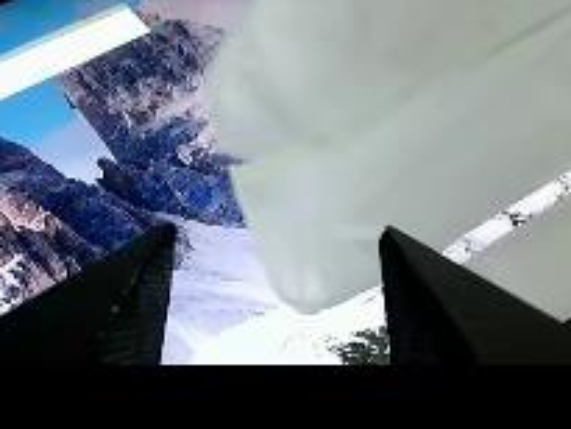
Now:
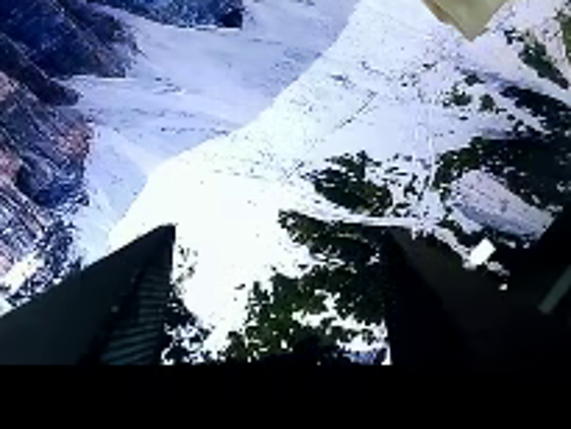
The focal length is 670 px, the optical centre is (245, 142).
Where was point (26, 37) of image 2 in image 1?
[102, 242]
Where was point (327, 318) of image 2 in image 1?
out of view
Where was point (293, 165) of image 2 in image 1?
[322, 339]
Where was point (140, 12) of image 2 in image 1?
[193, 217]
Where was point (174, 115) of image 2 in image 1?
[218, 299]
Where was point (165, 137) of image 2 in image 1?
[211, 318]
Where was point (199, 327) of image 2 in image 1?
out of view
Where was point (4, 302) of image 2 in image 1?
out of view
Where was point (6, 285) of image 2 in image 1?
out of view
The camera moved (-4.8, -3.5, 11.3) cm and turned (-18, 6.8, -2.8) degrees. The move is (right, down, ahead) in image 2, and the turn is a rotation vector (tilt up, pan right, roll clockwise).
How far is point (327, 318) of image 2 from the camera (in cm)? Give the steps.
Match in image 1: out of view, so can't triangulate
Estimated depth ≈ 48.2 cm
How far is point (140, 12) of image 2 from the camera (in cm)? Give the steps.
Match in image 1: (193, 217)
Lens distortion: small
Corrected for the turn = (193, 217) rotated by (18, -6.8, 2.8) degrees = (111, -1)
Shift in x = 111 - 140 = -29 px
Pixels from centre = 111 - 245 = -134 px
Depth = (focal length · move right - pixels from centre · move ahead) / shift = (670 · (-4.8) - (-134) · 11.3) / (-29) = (-3216 - (-1514.2)) / (-29) = -1701.8 / (-29) = 58.7 cm
